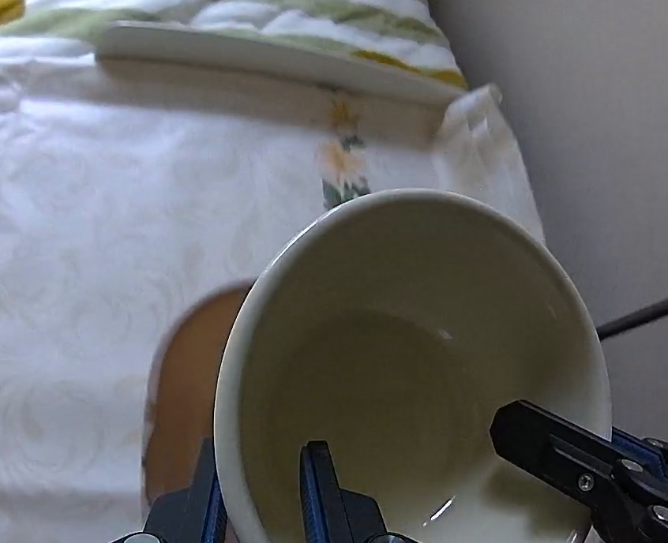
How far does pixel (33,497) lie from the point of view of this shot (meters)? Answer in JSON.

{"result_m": 0.152}

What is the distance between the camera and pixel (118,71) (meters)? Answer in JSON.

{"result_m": 0.275}

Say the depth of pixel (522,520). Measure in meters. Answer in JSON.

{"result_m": 0.126}

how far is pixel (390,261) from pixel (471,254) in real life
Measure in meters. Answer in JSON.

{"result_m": 0.024}

